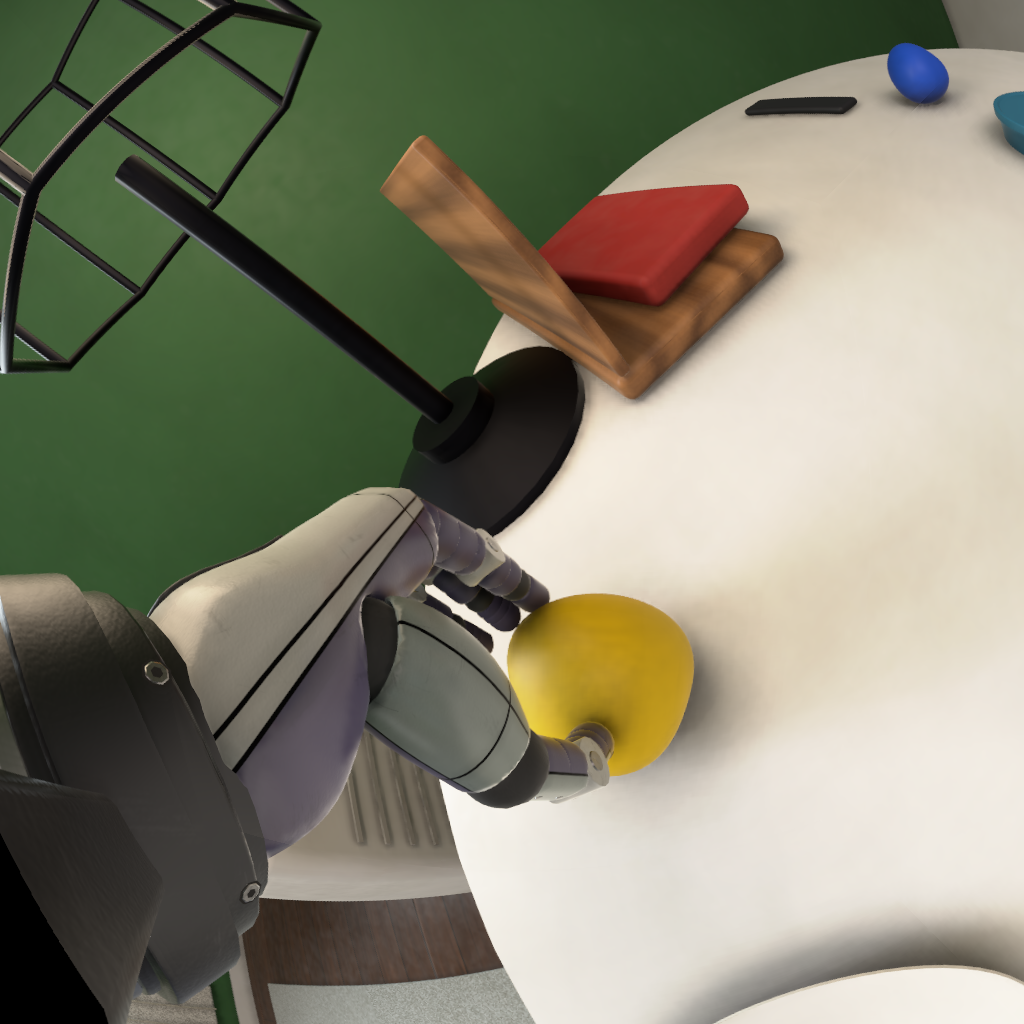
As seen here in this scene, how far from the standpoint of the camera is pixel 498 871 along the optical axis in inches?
7.71

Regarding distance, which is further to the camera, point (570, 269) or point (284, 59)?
point (284, 59)

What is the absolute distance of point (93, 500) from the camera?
0.761 metres

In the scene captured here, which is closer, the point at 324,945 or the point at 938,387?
the point at 938,387

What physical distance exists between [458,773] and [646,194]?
0.462 metres

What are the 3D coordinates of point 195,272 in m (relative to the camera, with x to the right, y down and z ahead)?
(-0.585, -0.442, 0.618)

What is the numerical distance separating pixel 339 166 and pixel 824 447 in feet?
2.787

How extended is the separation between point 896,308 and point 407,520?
0.302 meters

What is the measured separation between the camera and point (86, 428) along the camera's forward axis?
0.674 meters

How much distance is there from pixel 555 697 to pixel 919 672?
0.150 meters

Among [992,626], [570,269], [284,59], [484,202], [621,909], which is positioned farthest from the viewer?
[284,59]

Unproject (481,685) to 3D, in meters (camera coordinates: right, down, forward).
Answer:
(-0.006, 0.034, 0.084)

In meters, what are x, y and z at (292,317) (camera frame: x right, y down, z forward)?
(-0.417, -0.369, 0.743)

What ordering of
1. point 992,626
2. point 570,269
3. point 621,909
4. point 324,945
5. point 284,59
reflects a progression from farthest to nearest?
point 324,945 → point 284,59 → point 570,269 → point 621,909 → point 992,626

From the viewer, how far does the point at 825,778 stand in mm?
129

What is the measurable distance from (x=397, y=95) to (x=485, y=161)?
0.216m

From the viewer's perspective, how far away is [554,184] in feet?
2.428

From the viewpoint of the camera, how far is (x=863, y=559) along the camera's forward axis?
161 millimetres

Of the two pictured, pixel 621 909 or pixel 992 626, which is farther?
pixel 621 909

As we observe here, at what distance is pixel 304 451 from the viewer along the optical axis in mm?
910

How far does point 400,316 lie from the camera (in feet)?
2.679

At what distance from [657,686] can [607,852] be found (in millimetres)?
102

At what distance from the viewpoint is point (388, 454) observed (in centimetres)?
98.4
